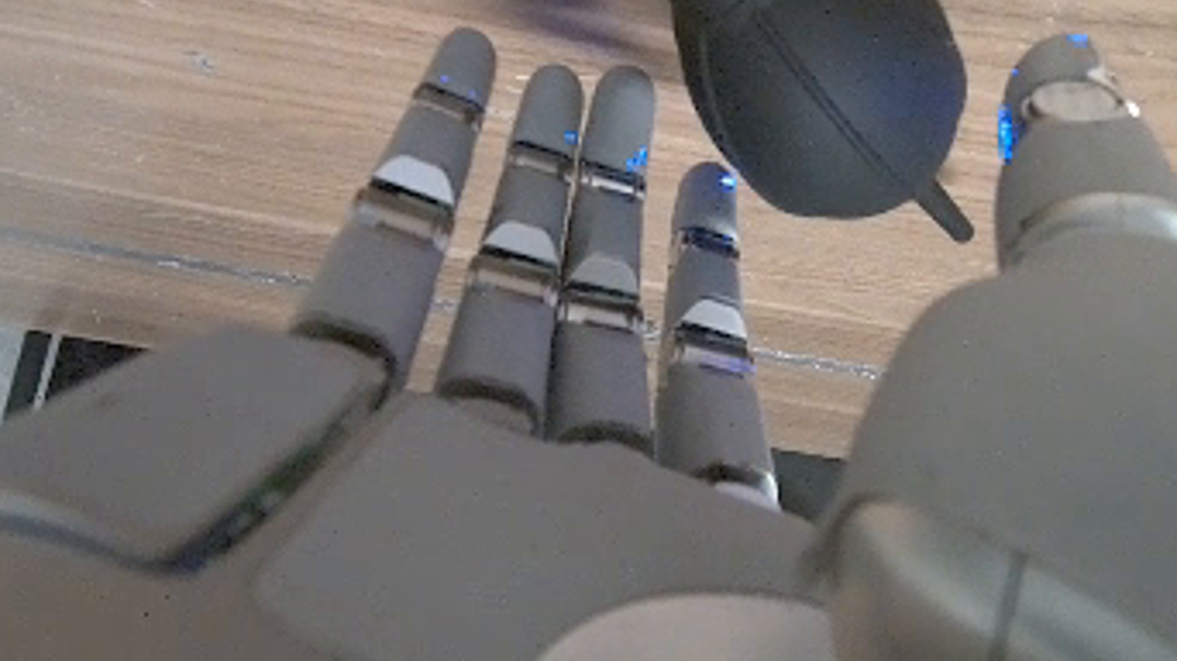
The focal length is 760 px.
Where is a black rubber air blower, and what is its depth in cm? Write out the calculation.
Location: (820, 49)
Opposite edges: (683, 72), (962, 60)
Apparent size = √((962 − 683)² + (72 − 60)²) = 279 px
True size ≈ 5.3 cm
Distance = focal length × true size / apparent size = 760 × 5.3 / 279 = 14.4 cm
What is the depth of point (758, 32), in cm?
13.3
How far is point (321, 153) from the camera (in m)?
0.28
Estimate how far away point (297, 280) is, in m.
0.42
